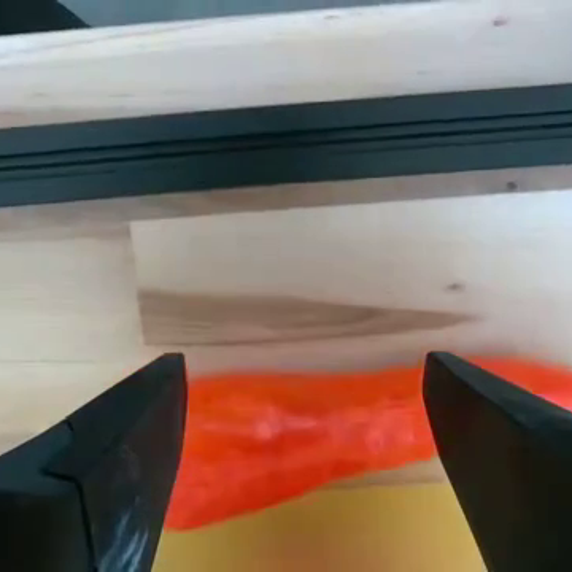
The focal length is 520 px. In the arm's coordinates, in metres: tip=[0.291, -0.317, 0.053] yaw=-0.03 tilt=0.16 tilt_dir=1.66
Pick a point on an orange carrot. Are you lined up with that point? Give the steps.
Orange carrot: at (382, 429)
Spot straight below the gripper: (292, 313)
Offset right in the image ≈ 0.027 m
Offset up in the image ≈ -0.032 m
Image right, in the arm's axes = (cos(yaw), sin(yaw)) = (cos(-0.03), sin(-0.03)) = (1.000, -0.030)
Image up, in the arm's axes = (-sin(yaw), cos(yaw)) = (0.030, 1.000)
Move = offset right · image right + offset up · image up = 0.027 · (1.000, -0.030) + (-0.032) · (0.030, 1.000) = (0.026, -0.033) m
New position = tip + move = (0.291, -0.317) + (0.026, -0.033) = (0.317, -0.350) m
Length of the move = √(0.026² + (-0.033)²) = 0.042 m
Lined up (within 0.02 m)? 0.042 ≥ 0.02, so no
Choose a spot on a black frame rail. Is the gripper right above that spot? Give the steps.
Black frame rail: at (253, 151)
Spot straight below the gripper: (292, 313)
Offset right in the image ≈ -0.012 m
Offset up in the image ≈ 0.048 m
Image right, in the arm's axes = (cos(yaw), sin(yaw)) = (cos(-0.03), sin(-0.03)) = (1.000, -0.030)
Image up, in the arm's axes = (-sin(yaw), cos(yaw)) = (0.030, 1.000)
Move = offset right · image right + offset up · image up = -0.012 · (1.000, -0.030) + 0.048 · (0.030, 1.000) = (-0.011, 0.048) m
New position = tip + move = (0.291, -0.317) + (-0.011, 0.048) = (0.280, -0.269) m
Length of the move = √((-0.011)² + 0.048²) = 0.049 m
Lined up (within 0.02 m)? 0.049 ≥ 0.02, so no
